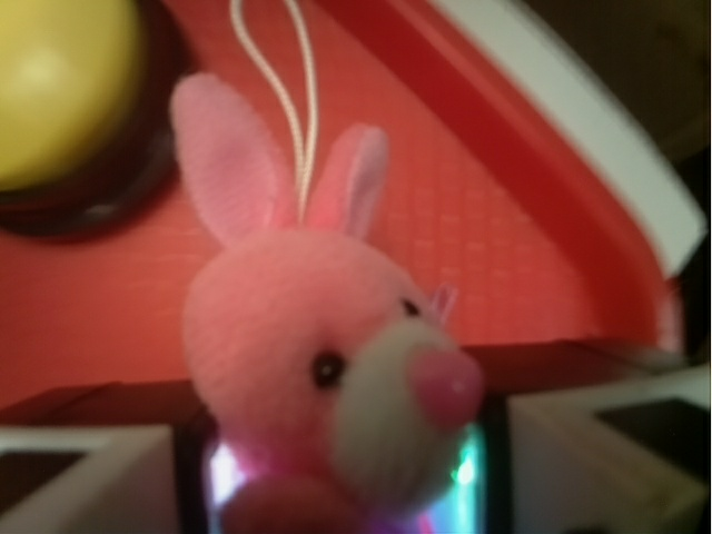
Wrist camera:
How far off is the spot at (661, 308) from whoever took this picture?
A. 15.1 cm
B. 6.3 cm
C. 9.8 cm
=> C
How far into the scene is the spot at (416, 217), counting from the camera?
A. 7.3 cm
B. 11.3 cm
C. 27.2 cm
D. 17.6 cm
=> B
Where along the depth axis is the spot at (510, 300), counting from the camera?
A. 5.3 cm
B. 11.3 cm
=> B
I need to know if the spot at (119, 250) is closer than 20 cm to the camera.
A. No
B. Yes
=> B
the depth at the spot at (92, 358)?
A. 5.3 cm
B. 10.3 cm
=> B
